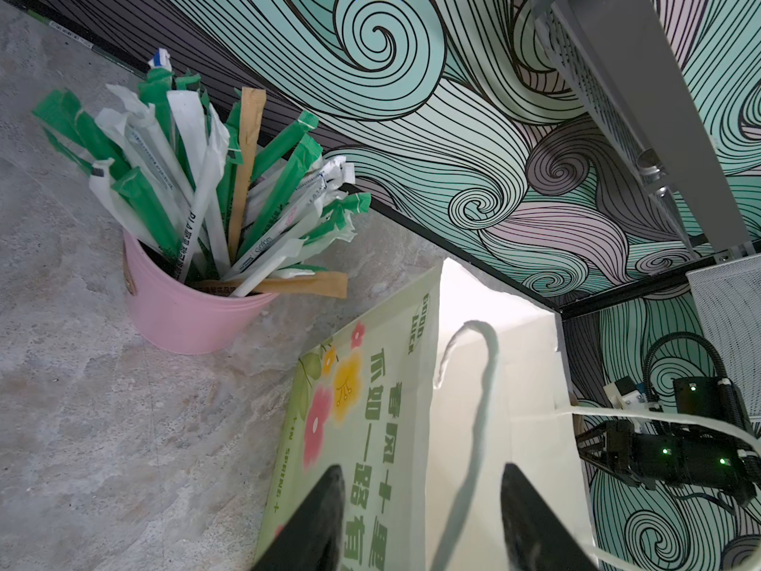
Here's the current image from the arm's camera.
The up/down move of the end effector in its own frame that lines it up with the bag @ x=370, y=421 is 7.1 centimetres down.
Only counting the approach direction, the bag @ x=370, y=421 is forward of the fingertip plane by 8.3 centimetres.
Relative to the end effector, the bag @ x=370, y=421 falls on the left.
